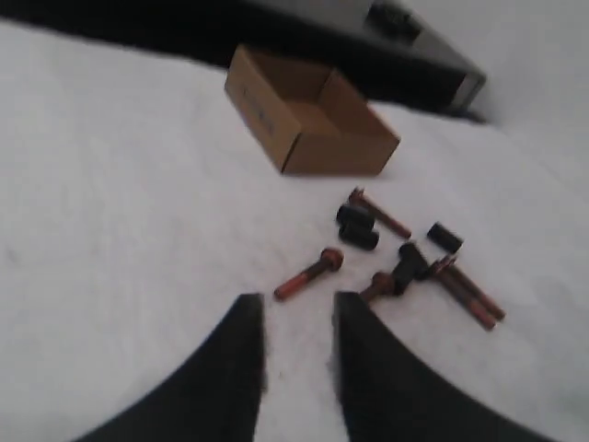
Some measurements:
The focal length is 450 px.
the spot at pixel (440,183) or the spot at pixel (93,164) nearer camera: spot at pixel (93,164)
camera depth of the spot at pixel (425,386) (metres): 0.07
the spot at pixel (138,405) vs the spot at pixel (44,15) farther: spot at pixel (44,15)
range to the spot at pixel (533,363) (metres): 0.39
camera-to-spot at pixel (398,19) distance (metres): 0.85
